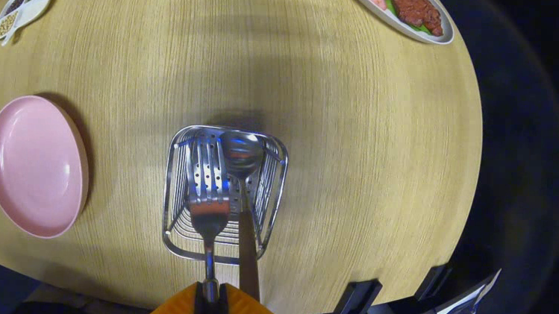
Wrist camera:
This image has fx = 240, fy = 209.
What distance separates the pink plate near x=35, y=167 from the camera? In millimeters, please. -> 200 mm
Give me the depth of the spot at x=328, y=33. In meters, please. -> 0.247 m
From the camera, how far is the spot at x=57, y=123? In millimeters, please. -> 199 mm
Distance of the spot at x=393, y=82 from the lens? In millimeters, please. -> 266 mm
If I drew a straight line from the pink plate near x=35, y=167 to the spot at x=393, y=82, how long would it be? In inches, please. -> 18.7 in
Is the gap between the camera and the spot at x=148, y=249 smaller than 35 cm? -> Yes
